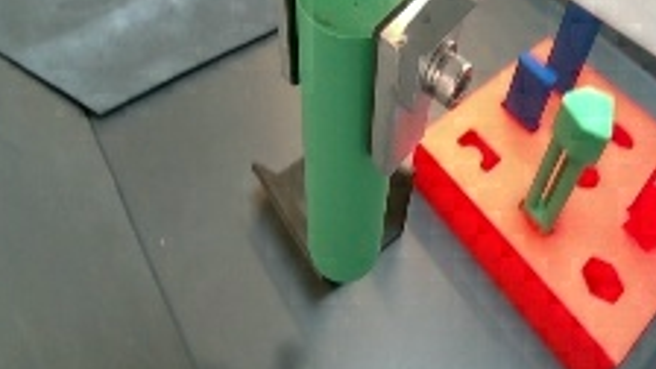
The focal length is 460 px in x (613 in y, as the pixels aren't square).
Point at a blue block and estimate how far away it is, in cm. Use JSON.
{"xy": [531, 89], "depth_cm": 46.0}
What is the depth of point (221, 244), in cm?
45.8
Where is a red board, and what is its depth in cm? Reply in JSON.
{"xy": [590, 288], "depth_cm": 42.7}
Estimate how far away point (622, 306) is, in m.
0.38
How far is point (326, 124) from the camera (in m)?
0.14
